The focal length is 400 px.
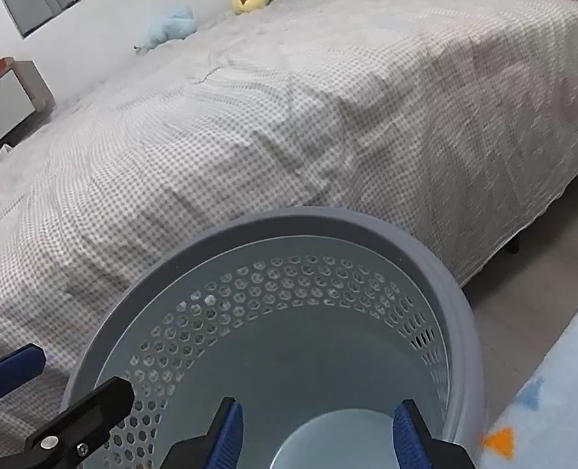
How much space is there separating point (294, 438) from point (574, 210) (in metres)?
0.82

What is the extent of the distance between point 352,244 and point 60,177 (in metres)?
0.39

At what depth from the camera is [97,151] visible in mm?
477

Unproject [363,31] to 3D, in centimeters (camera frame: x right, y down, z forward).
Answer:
(9.4, -27.9, 48.7)

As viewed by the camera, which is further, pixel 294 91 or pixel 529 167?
pixel 529 167

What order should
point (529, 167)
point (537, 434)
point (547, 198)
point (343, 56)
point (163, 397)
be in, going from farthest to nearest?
1. point (547, 198)
2. point (529, 167)
3. point (343, 56)
4. point (163, 397)
5. point (537, 434)

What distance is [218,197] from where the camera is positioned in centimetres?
37.7

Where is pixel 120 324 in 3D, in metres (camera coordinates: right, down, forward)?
(-0.130, 0.063, 0.281)

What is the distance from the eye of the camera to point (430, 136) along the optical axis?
1.459 ft

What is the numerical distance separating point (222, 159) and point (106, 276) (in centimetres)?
15.6

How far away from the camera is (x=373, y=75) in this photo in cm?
40.4

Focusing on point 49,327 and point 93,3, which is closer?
point 49,327

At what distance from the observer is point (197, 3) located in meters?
1.52

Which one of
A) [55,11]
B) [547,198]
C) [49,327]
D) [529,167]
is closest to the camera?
[49,327]

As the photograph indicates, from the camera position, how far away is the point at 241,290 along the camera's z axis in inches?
12.78

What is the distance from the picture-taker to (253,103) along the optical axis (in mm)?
402

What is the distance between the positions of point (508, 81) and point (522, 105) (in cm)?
4.9

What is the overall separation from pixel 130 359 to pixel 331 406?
0.757 feet

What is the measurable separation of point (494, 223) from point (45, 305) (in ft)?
2.05

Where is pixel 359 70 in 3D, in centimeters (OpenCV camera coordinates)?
(7.2, -18.2, 40.7)

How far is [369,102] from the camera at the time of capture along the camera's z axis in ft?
1.33

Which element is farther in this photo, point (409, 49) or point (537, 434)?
point (409, 49)

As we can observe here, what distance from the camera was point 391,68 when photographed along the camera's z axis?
0.41 metres
